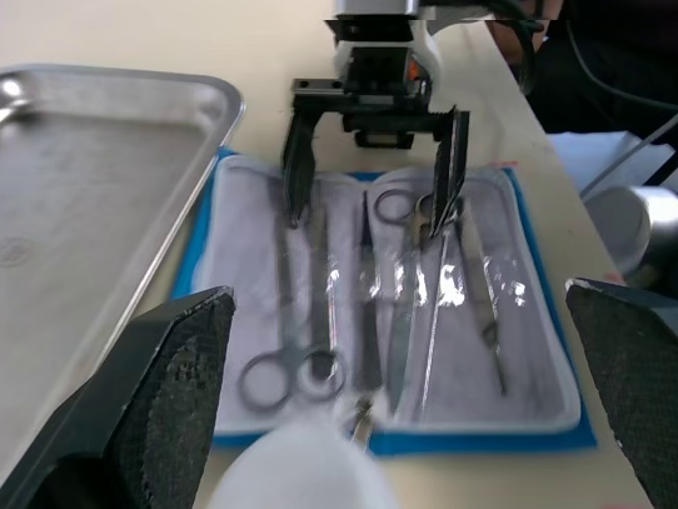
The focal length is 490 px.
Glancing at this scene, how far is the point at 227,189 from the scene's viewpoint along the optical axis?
0.285m

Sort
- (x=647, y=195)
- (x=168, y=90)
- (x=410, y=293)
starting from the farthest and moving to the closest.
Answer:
(x=647, y=195), (x=168, y=90), (x=410, y=293)

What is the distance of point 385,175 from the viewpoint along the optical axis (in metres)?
0.293

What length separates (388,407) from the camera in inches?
8.00

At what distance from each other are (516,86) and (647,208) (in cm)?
16.2

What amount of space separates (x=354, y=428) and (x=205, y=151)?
0.195 metres

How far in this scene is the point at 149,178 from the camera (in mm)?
310

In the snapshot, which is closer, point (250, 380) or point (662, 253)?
point (250, 380)

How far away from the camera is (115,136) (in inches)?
13.50

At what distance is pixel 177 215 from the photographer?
268mm

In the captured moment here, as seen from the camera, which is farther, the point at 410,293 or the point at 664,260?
the point at 664,260

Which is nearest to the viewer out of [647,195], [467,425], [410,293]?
[467,425]

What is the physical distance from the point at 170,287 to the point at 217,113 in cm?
13.8

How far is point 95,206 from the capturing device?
0.298 m

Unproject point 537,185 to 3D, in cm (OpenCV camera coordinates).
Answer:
(11.8, -4.1, 28.7)

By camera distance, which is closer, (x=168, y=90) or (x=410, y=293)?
(x=410, y=293)

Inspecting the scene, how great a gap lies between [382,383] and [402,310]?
0.038 meters

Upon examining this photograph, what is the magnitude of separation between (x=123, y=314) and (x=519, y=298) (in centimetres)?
18.5

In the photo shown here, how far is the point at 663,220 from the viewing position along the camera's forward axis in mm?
397

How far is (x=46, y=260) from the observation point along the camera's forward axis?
0.273m

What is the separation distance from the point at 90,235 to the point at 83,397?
9.75 inches

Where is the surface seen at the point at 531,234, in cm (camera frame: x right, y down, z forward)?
(10.3, -1.1, 26.1)

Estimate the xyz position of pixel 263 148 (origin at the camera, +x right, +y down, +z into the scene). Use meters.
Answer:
(-0.049, -0.069, 0.319)
